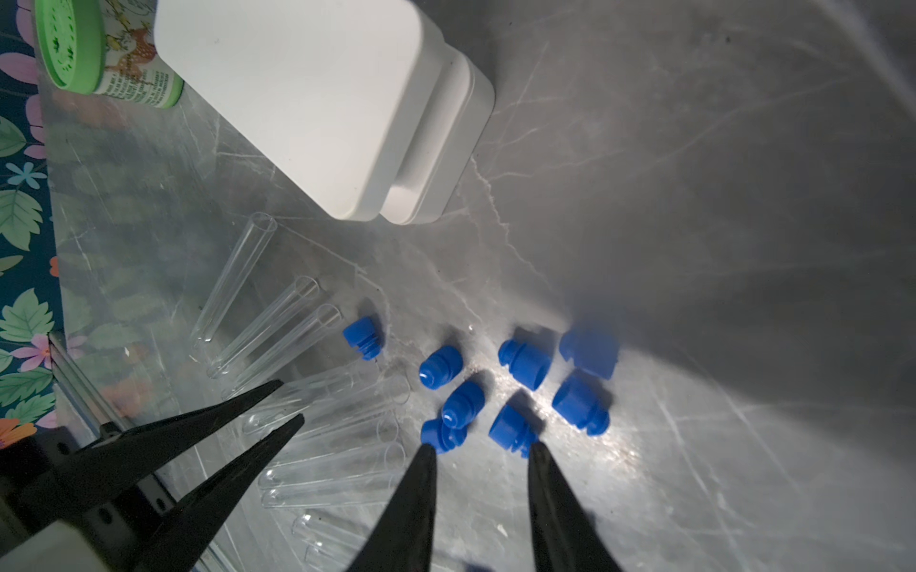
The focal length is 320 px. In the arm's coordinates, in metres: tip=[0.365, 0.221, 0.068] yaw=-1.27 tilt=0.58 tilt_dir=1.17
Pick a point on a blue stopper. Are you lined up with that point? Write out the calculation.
Blue stopper: pixel (463, 406)
Where the gripper would land: (530, 387)
Offset right in the picture ~ -0.027 m
Offset up in the picture ~ -0.008 m
Picture right, in the arm's axes = (cos(yaw), sin(yaw)) = (cos(-1.27), sin(-1.27)) = (0.296, -0.955)
Picture up, in the arm's axes = (-sin(yaw), cos(yaw)) = (0.955, 0.296)
Move = offset right * picture right + offset up * picture up = -0.027 * (0.296, -0.955) + (-0.008) * (0.955, 0.296) = (-0.016, 0.023) m
Target = tip + move = (0.365, 0.221) + (-0.016, 0.023) = (0.349, 0.244) m
Distance to move = sqrt((-0.016)**2 + 0.023**2) = 0.028 m
Lined up (within 0.02 m)? 0.028 >= 0.02, so no
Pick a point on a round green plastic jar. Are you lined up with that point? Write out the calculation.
Round green plastic jar: pixel (97, 46)
Where the gripper would land: (530, 387)
Offset right in the picture ~ -0.261 m
Offset up in the picture ~ 0.171 m
Picture right, in the arm's axes = (cos(yaw), sin(yaw)) = (cos(-1.27), sin(-1.27)) = (0.296, -0.955)
Picture up, in the arm's axes = (-sin(yaw), cos(yaw)) = (0.955, 0.296)
Move = offset right * picture right + offset up * picture up = -0.261 * (0.296, -0.955) + 0.171 * (0.955, 0.296) = (0.086, 0.300) m
Target = tip + move = (0.365, 0.221) + (0.086, 0.300) = (0.451, 0.521) m
Distance to move = sqrt(0.086**2 + 0.300**2) = 0.312 m
Lined up (within 0.02 m)? 0.312 >= 0.02, so no
